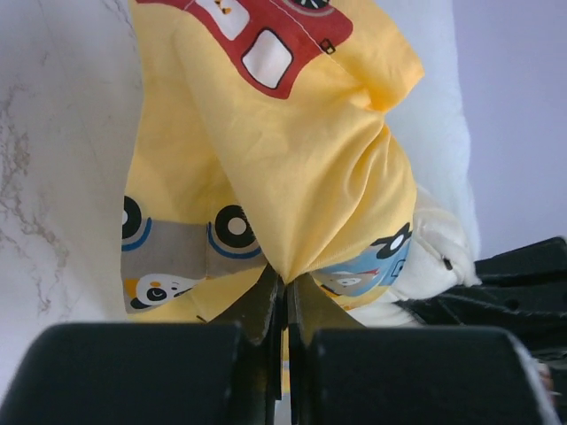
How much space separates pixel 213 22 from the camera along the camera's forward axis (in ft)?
0.48

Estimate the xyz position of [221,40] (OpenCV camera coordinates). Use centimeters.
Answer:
(-2.9, -7.4, 14.6)

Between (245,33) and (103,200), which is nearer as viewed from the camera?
(245,33)

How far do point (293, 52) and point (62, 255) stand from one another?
0.23 m

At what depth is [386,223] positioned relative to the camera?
0.540ft

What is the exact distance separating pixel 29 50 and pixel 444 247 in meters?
0.33

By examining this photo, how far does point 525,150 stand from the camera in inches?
25.29

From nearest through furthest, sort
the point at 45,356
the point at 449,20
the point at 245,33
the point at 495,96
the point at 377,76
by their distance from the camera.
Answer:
the point at 45,356
the point at 245,33
the point at 377,76
the point at 449,20
the point at 495,96

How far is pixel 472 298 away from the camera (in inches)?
9.08

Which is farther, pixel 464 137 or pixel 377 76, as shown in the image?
pixel 464 137

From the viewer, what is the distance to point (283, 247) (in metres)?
0.14

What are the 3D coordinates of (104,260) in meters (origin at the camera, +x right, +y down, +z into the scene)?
(-0.155, 0.040, 0.292)

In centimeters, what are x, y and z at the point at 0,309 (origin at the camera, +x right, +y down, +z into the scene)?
(-18.6, 6.2, 22.2)

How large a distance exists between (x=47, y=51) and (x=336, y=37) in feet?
0.77

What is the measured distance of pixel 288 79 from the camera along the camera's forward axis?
0.16m

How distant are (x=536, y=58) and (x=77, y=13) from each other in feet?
2.26

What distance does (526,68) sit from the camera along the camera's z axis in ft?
1.99

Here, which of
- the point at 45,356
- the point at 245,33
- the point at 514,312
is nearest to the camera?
the point at 45,356

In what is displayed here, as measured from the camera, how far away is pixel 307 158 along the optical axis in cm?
14.9

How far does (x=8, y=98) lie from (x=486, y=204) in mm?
753

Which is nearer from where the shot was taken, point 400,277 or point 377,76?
point 377,76

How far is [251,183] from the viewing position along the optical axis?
0.471ft

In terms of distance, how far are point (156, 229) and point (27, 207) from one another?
0.13 metres
